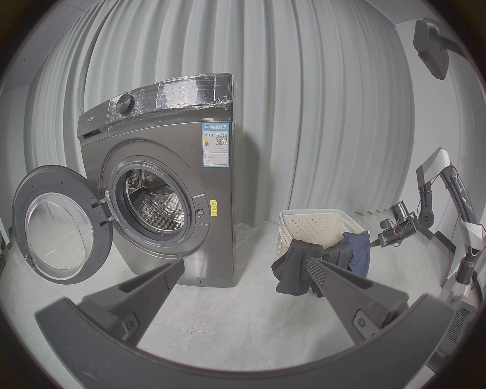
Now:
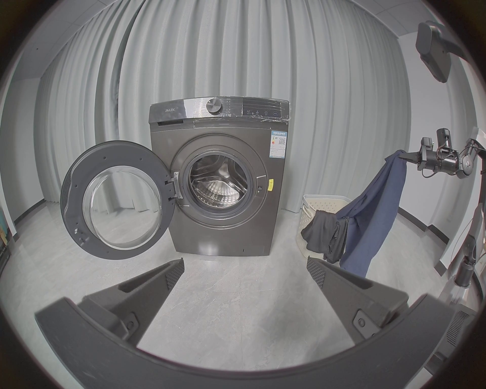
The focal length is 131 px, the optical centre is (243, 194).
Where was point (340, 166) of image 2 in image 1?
[335, 168]
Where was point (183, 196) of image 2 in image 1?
[119, 219]
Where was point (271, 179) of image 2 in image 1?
[213, 200]
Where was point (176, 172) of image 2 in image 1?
[107, 192]
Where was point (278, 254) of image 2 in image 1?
[249, 284]
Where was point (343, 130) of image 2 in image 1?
[338, 124]
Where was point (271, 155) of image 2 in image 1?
[206, 163]
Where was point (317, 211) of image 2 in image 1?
[292, 240]
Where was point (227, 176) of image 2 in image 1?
hidden
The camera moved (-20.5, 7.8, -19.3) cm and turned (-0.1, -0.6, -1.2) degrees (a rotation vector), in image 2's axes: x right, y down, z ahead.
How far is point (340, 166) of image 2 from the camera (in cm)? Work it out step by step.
Same point in image 1: (335, 168)
Lens distortion: too large to triangulate
Estimated depth: about 112.2 cm
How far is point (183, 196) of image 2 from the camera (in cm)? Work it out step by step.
Same point in image 1: (119, 219)
Lens distortion: too large to triangulate
Estimated depth: about 60.2 cm
